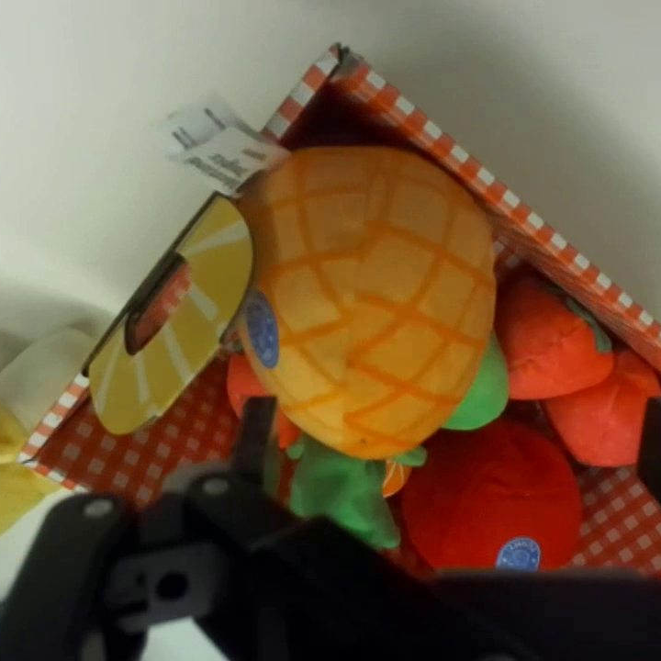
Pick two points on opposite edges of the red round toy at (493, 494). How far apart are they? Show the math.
Real size ≈ 7.9 cm
Edges: (401, 492), (579, 496)
Apparent size = √((579 − 401)² + (496 − 492)²) = 178 px
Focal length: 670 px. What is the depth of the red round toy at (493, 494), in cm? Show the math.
Depth = focal length × real size / apparent size = 670 × 7.9 / 178 = 29.7 cm
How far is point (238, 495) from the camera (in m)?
0.113
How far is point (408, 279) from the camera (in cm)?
18.4
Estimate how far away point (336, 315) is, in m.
0.182
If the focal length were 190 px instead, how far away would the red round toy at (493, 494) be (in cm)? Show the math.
Depth = focal length × real size / apparent size = 190 × 7.9 / 178 = 8.4 cm
